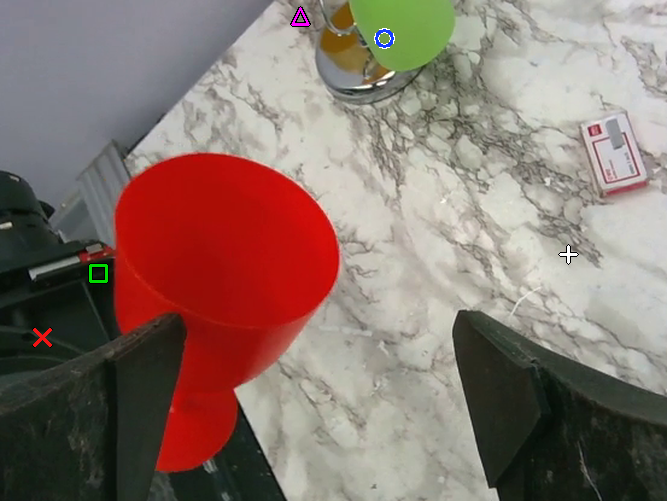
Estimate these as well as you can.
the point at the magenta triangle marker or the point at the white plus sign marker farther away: the point at the magenta triangle marker
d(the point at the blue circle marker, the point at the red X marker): 0.351 m
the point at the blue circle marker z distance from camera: 0.420 m
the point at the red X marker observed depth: 0.276 m
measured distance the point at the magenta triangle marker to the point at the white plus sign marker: 0.461 m
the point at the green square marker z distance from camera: 0.308 m
